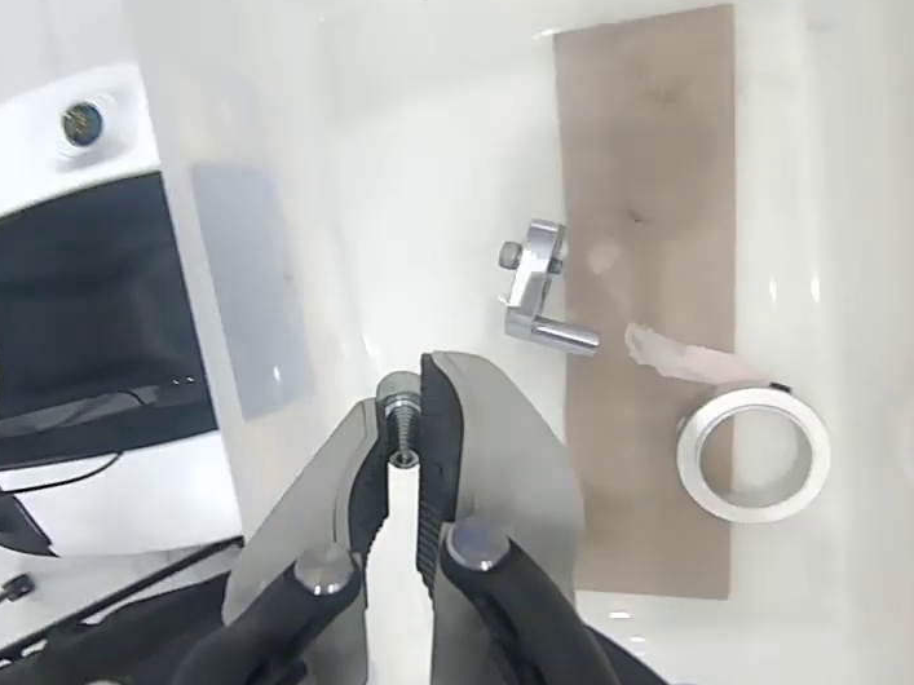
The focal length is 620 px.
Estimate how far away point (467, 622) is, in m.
0.088
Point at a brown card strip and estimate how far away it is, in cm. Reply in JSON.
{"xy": [650, 129], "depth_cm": 21.7}
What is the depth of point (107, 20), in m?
1.034
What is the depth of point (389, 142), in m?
0.245
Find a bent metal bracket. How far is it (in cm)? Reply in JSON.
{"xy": [538, 301], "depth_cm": 22.4}
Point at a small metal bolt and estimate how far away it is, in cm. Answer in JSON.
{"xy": [398, 405], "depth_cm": 12.5}
